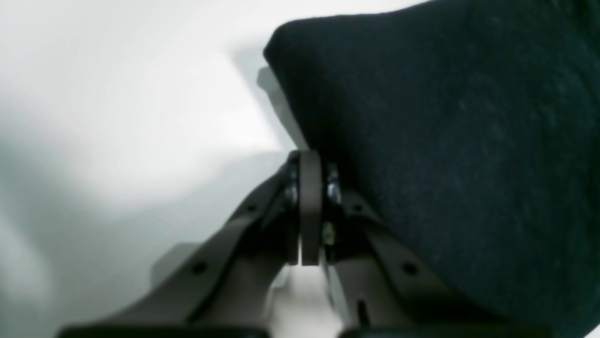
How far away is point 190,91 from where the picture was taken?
12.4 centimetres

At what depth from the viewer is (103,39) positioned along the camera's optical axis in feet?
0.40

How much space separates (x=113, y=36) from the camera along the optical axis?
0.12m

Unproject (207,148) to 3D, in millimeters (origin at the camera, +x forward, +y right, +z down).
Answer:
(123, -42, -9)

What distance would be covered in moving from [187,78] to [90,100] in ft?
0.14

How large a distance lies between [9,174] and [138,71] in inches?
2.96

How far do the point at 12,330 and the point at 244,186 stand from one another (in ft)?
0.41

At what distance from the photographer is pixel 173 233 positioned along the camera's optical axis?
123 mm

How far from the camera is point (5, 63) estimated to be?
0.12m

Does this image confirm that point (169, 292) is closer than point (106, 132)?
Yes

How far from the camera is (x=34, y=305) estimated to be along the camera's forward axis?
0.400 feet

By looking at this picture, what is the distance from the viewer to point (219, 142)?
0.405ft

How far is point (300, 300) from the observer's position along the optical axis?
12.4 cm

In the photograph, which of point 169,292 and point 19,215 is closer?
point 169,292

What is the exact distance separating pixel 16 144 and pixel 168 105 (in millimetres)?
71

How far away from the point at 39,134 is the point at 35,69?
3.0 cm

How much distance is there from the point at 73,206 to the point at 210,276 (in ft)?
0.34

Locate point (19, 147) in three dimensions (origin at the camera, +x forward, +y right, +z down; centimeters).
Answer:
(12.2, -12.8, -1.0)

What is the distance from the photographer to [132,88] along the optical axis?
12.2 cm

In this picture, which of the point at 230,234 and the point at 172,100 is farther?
the point at 172,100

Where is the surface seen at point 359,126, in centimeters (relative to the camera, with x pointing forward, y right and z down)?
(10.8, 2.5, -1.8)
